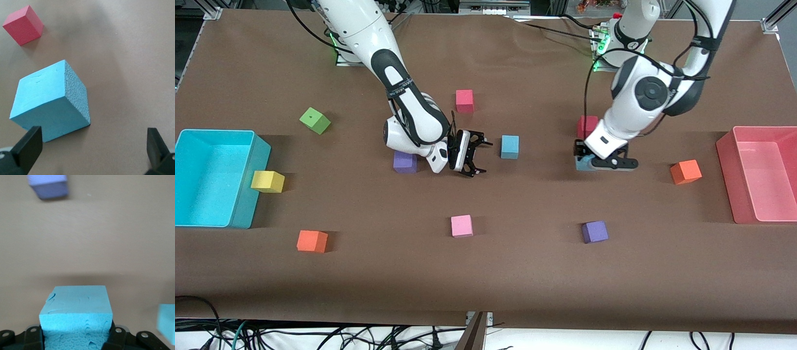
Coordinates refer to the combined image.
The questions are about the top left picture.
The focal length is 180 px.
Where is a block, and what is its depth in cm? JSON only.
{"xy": [49, 100], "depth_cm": 17.0}
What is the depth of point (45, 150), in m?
0.205
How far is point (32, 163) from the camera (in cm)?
13.0
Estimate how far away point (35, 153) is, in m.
0.137
